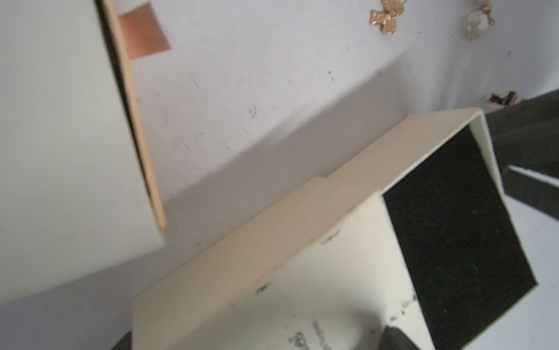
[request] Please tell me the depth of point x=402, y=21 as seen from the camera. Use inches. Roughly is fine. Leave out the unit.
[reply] 5
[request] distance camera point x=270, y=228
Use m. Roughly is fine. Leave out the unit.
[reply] 0.10
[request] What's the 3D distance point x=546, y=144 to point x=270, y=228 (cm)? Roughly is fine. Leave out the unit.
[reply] 10
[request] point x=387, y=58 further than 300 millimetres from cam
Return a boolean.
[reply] false
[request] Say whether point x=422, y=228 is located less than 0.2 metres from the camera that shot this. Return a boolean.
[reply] true
